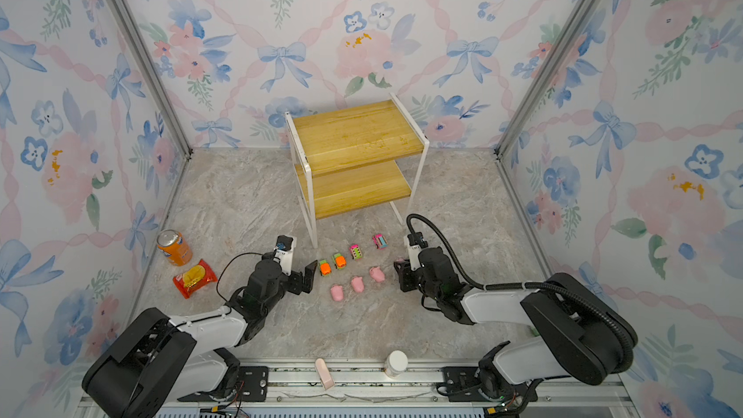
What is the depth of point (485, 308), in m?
0.61
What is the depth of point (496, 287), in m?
0.60
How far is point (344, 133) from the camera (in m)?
0.80
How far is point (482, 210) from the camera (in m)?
1.06
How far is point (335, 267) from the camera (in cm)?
93.1
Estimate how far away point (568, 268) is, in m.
0.92
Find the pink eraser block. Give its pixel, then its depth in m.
(320, 361), 0.757 m
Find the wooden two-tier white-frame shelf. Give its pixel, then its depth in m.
(345, 160), 0.748 m
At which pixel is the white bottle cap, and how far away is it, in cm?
(397, 363), 71.6 cm
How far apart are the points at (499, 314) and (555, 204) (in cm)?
57.2
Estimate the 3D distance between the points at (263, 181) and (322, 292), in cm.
44.3
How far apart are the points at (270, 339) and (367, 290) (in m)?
0.28
